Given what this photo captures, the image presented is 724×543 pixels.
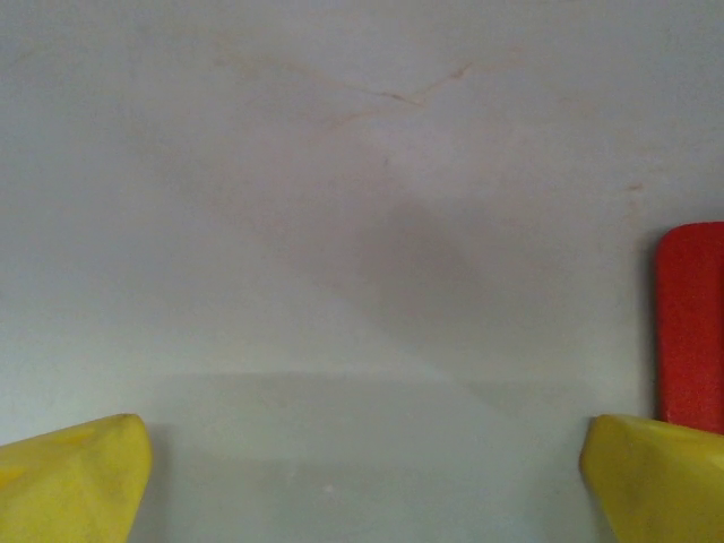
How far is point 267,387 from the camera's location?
9.9 centimetres

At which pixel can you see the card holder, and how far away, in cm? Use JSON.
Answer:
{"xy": [690, 328], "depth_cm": 8.5}

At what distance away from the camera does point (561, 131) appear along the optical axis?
0.09m

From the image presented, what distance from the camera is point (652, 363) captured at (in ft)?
0.29

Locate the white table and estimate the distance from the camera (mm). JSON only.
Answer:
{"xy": [341, 170], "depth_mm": 95}

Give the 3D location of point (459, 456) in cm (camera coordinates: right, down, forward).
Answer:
(2.1, 4.0, 9.5)

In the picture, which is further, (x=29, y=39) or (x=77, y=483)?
(x=29, y=39)

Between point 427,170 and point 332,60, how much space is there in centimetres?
3.1

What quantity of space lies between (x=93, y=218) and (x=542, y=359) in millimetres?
105

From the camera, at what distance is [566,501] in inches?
3.64

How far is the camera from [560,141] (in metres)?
0.09

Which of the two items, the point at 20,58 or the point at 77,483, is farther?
the point at 20,58

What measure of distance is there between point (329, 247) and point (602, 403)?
0.07 m

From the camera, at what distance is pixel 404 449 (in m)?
0.10

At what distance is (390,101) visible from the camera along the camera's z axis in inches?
3.65

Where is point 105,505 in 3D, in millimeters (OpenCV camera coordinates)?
(-47, 43, 81)

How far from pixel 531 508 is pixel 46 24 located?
15.3 centimetres

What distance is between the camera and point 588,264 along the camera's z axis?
0.294ft
